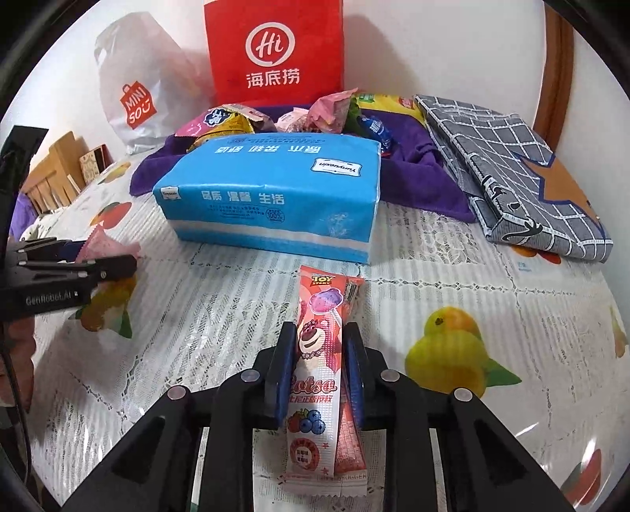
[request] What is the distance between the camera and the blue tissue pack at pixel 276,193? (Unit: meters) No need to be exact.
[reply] approximately 0.12 m
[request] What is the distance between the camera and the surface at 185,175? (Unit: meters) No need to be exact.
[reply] approximately 0.14 m
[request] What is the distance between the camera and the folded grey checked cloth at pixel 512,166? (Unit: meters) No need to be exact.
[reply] approximately 0.23 m
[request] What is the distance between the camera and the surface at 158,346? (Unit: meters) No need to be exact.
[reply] approximately 0.12 m
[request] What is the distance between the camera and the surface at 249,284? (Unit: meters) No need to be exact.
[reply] approximately 0.15 m
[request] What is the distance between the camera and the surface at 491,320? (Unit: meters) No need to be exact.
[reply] approximately 0.13 m
